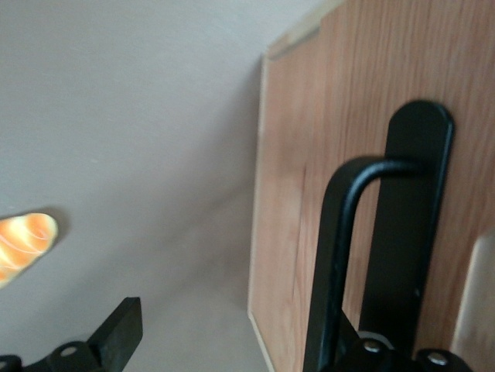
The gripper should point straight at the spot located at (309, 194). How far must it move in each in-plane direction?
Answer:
Move 58 mm to the right and 39 mm up to align with the spot located at (309, 194).
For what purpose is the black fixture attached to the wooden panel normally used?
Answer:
It is normally gripped by hand to pull or move the part to which it is attached.
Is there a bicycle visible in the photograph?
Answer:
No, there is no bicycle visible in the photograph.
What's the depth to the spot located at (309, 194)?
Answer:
Somewhere near 226 mm.
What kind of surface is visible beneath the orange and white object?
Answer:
A plain, pale grey surface
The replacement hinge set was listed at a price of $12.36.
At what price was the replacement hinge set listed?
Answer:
$12.36
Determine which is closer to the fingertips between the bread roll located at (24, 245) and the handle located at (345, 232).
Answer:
My pick is the handle.
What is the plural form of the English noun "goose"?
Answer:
Geese
